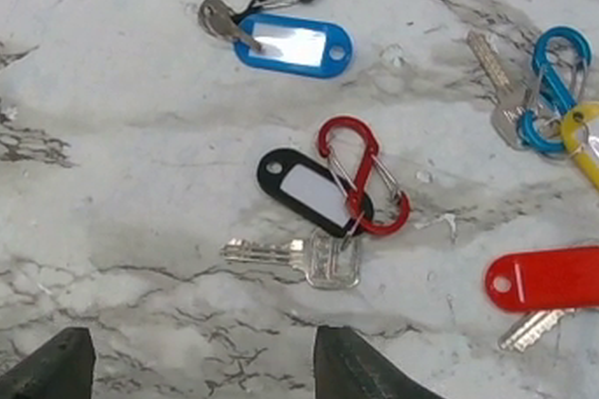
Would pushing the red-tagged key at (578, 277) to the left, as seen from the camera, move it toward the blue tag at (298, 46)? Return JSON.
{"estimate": "yes"}

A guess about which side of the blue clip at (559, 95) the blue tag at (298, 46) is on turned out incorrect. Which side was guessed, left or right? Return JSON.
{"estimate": "right"}

